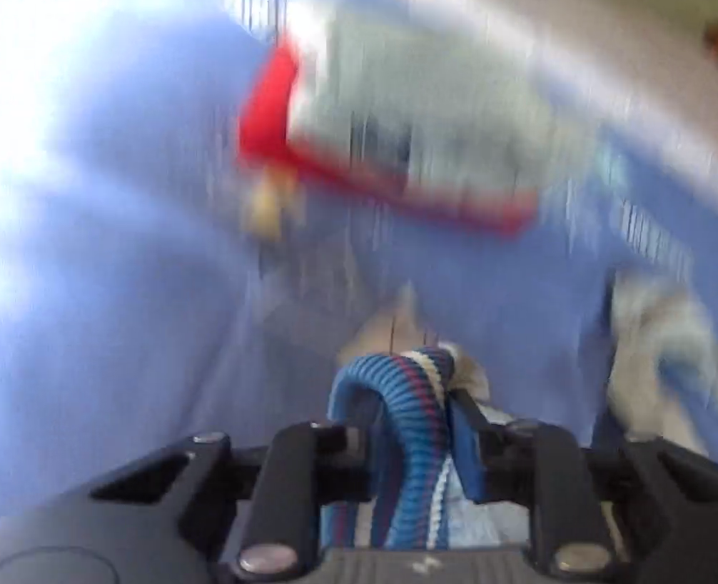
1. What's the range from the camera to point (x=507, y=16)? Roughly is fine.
714 mm
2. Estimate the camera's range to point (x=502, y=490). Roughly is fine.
97 mm
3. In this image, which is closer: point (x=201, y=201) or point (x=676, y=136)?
Point (x=201, y=201)
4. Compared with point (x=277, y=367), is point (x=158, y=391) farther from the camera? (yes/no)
No
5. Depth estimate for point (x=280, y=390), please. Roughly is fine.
282 mm
